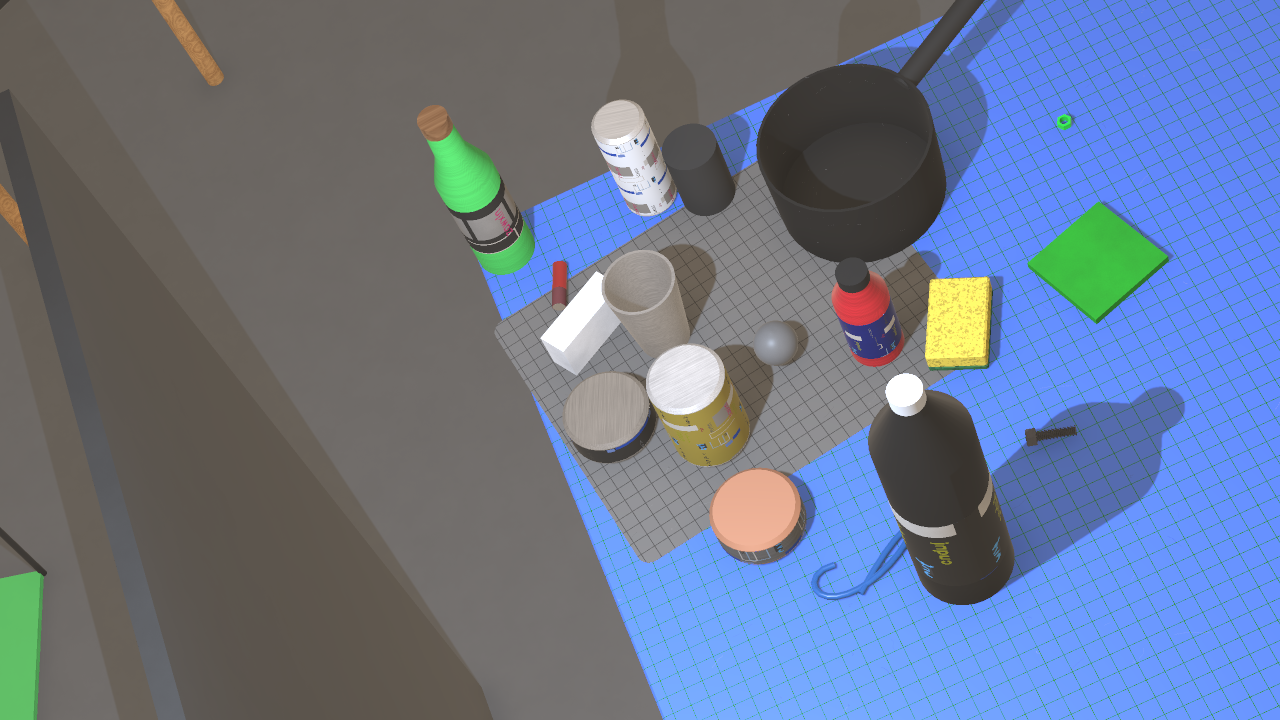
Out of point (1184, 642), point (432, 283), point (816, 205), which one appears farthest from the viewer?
point (432, 283)

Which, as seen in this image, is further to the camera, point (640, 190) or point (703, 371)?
point (640, 190)

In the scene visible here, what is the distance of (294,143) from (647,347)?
1.58 metres

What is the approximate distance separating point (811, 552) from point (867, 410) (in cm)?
15.1

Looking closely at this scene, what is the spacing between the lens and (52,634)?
3604 millimetres

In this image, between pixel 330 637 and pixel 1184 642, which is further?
pixel 330 637

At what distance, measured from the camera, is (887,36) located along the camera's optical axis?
3.75 m

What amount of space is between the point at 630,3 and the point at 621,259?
1524 millimetres

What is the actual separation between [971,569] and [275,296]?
1792mm

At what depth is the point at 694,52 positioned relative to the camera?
3.82 m

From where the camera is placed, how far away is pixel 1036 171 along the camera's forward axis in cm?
249.4

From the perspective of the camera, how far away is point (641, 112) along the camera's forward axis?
8.159 feet

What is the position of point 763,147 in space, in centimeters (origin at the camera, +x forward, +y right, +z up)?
(249.1, 11.8, 20.4)

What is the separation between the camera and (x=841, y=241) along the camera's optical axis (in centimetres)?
246.2

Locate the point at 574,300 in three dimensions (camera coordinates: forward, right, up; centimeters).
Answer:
(250.2, -6.3, 5.7)

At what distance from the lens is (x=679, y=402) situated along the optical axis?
2.34 m

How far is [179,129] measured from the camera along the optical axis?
157.99 inches
